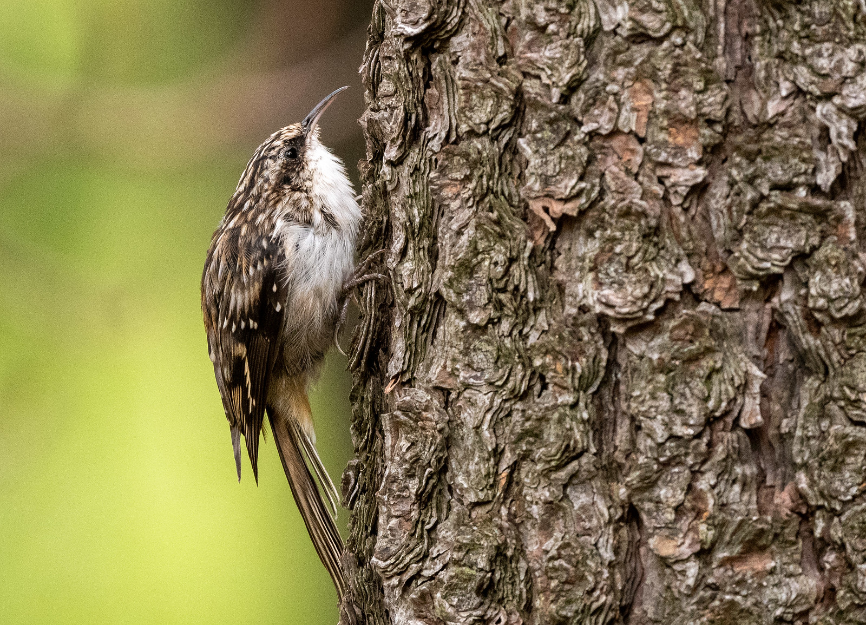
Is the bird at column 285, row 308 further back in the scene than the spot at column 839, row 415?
Yes

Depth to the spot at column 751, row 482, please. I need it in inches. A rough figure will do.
7

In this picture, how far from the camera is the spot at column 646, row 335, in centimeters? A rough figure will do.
19

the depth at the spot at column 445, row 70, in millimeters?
206

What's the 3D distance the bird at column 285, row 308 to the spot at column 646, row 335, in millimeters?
120

